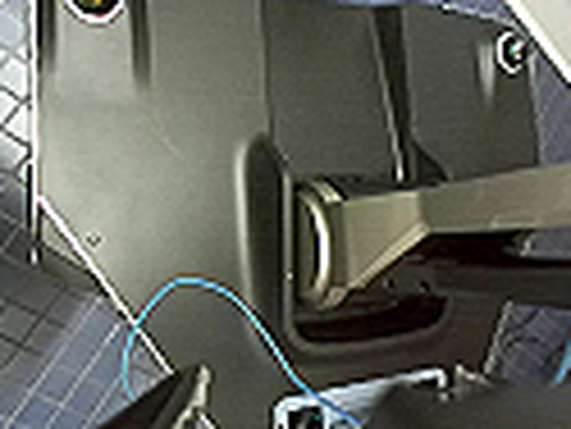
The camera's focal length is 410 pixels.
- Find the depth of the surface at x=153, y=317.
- Around 14.6 inches.
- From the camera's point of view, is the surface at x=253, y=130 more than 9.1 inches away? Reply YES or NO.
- YES.
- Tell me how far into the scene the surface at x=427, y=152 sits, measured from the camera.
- Around 20.0 inches.
